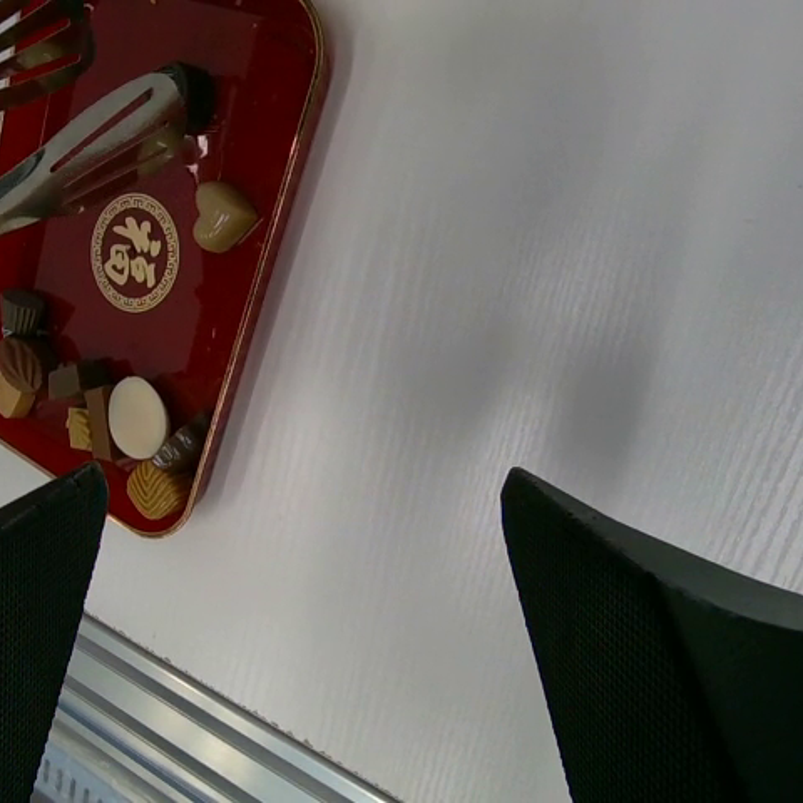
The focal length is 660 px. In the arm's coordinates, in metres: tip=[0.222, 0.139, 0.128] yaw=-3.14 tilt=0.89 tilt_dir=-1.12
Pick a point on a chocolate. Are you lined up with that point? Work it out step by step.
Chocolate: at (179, 455)
Where the gripper would land if it went straight down: (450, 423)
Error right in the picture: about -0.116 m
Error up in the picture: about -0.021 m
Picture right, in the arm's axes = (cos(yaw), sin(yaw)) = (cos(-3.14), sin(-3.14)) = (-1.000, -0.002)
Picture up, in the arm's axes = (-sin(yaw), cos(yaw)) = (0.002, -1.000)
Move = error right * picture right + error up * picture up = -0.116 * (-1.000, -0.002) + (-0.021) * (0.002, -1.000) = (0.116, 0.021) m
Goal = tip + move = (0.222, 0.139) + (0.116, 0.021) = (0.338, 0.160) m
Distance to move = sqrt(0.116^2 + 0.021^2) = 0.118 m
Lined up (within 0.02 m)? 0.118 >= 0.02, so no
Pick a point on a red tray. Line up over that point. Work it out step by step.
Red tray: at (261, 51)
Where the gripper would land if it went straight down: (450, 423)
Error right in the picture: about -0.080 m
Error up in the picture: about 0.148 m
Picture right, in the arm's axes = (cos(yaw), sin(yaw)) = (cos(-3.14), sin(-3.14)) = (-1.000, -0.002)
Picture up, in the arm's axes = (-sin(yaw), cos(yaw)) = (0.002, -1.000)
Move = error right * picture right + error up * picture up = -0.080 * (-1.000, -0.002) + 0.148 * (0.002, -1.000) = (0.080, -0.148) m
Goal = tip + move = (0.222, 0.139) + (0.080, -0.148) = (0.302, -0.009) m
Distance to move = sqrt(0.080^2 + (-0.148)^2) = 0.168 m
Lined up before the move (within 0.02 m)? 0.168 >= 0.02, so no
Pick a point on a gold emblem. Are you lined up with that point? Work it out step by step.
Gold emblem: at (134, 238)
Where the gripper would land if it went straight down: (450, 423)
Error right in the picture: about -0.153 m
Error up in the picture: about 0.077 m
Picture right, in the arm's axes = (cos(yaw), sin(yaw)) = (cos(-3.14), sin(-3.14)) = (-1.000, -0.002)
Picture up, in the arm's axes = (-sin(yaw), cos(yaw)) = (0.002, -1.000)
Move = error right * picture right + error up * picture up = -0.153 * (-1.000, -0.002) + 0.077 * (0.002, -1.000) = (0.153, -0.077) m
Goal = tip + move = (0.222, 0.139) + (0.153, -0.077) = (0.375, 0.062) m
Distance to move = sqrt(0.153^2 + (-0.077)^2) = 0.171 m
Lined up (within 0.02 m)? 0.171 >= 0.02, so no
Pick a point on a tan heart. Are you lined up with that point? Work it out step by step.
Tan heart: at (228, 216)
Where the gripper would land if it went straight down: (450, 423)
Error right in the picture: about -0.092 m
Error up in the picture: about 0.081 m
Picture right, in the arm's axes = (cos(yaw), sin(yaw)) = (cos(-3.14), sin(-3.14)) = (-1.000, -0.002)
Picture up, in the arm's axes = (-sin(yaw), cos(yaw)) = (0.002, -1.000)
Move = error right * picture right + error up * picture up = -0.092 * (-1.000, -0.002) + 0.081 * (0.002, -1.000) = (0.092, -0.081) m
Goal = tip + move = (0.222, 0.139) + (0.092, -0.081) = (0.314, 0.058) m
Distance to move = sqrt(0.092^2 + (-0.081)^2) = 0.123 m
Lined up (within 0.02 m)? 0.123 >= 0.02, so no
